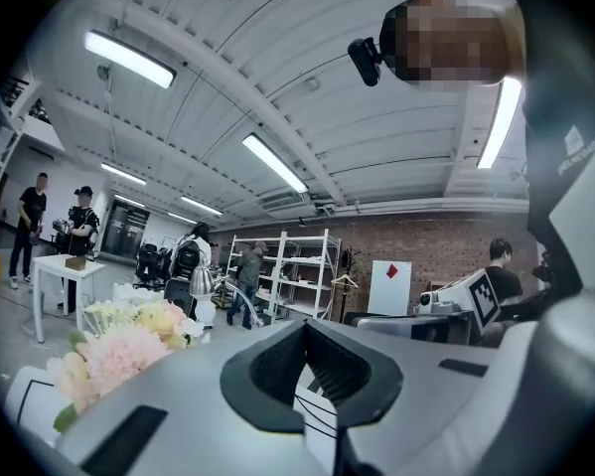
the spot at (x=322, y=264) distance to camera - 239.0 cm.
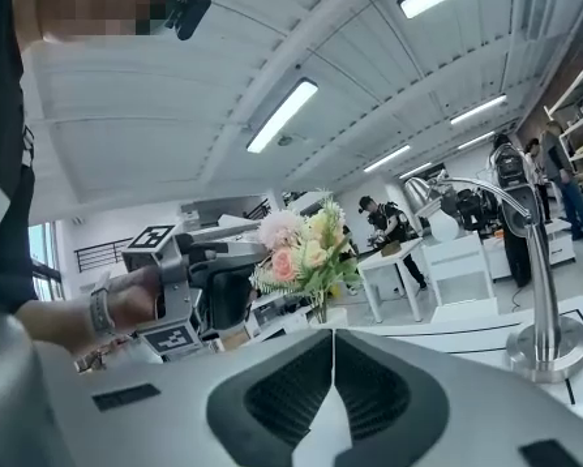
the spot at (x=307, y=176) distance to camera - 462.4 cm.
